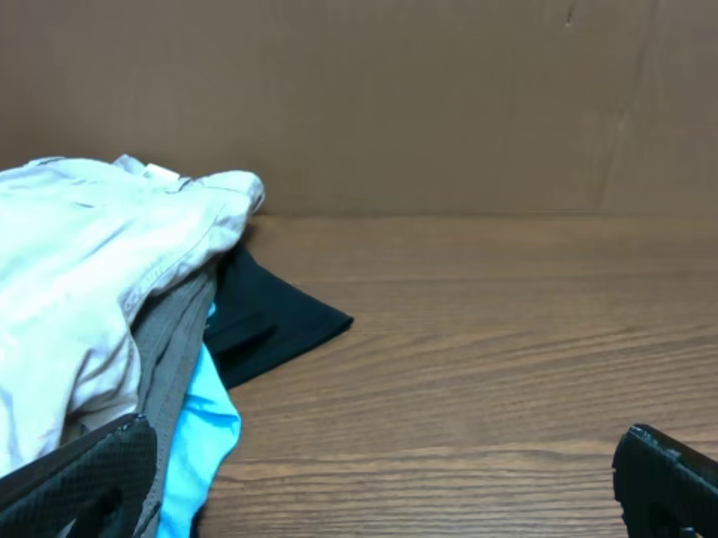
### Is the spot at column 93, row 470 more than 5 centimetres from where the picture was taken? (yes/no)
yes

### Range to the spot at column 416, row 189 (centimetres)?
~61.2 centimetres

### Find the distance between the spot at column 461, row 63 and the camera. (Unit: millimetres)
~534 millimetres

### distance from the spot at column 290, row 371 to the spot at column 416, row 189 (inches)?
~12.9 inches

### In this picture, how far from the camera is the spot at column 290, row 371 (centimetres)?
~36.6 centimetres

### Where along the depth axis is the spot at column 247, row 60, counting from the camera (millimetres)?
~524 millimetres

